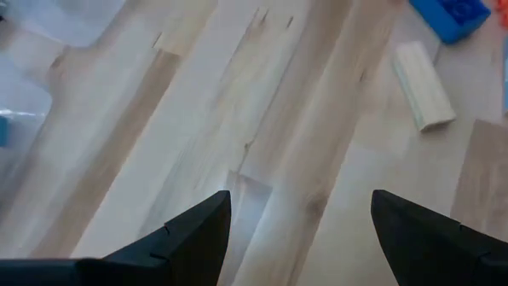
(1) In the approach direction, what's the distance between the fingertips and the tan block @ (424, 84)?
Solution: Roughly 0.13m
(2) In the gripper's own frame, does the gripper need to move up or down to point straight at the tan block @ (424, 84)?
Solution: Up
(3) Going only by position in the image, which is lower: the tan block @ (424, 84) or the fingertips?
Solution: The fingertips
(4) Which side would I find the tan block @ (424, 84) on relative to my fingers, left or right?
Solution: Right
